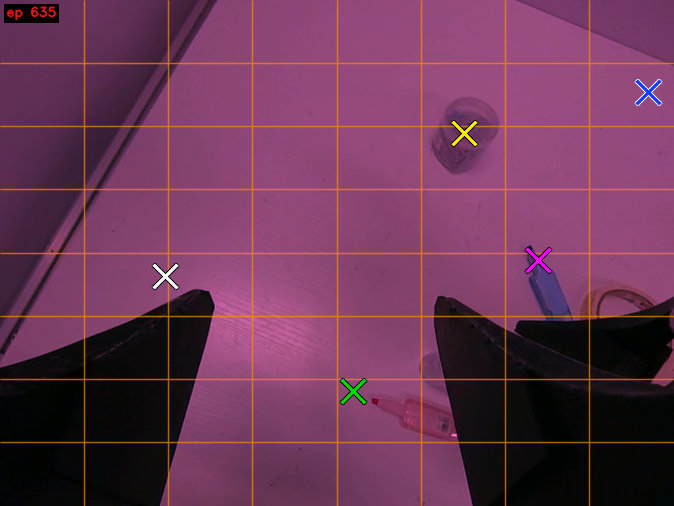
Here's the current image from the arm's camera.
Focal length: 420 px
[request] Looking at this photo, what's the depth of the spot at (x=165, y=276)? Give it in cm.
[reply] 39.2
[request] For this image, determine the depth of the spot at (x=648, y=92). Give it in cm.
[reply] 53.5
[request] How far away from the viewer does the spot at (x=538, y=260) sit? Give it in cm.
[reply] 43.9
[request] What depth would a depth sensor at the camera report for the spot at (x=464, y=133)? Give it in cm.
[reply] 42.5
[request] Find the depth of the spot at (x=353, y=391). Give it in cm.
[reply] 38.6
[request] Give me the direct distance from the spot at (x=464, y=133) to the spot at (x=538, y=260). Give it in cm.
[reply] 15.5
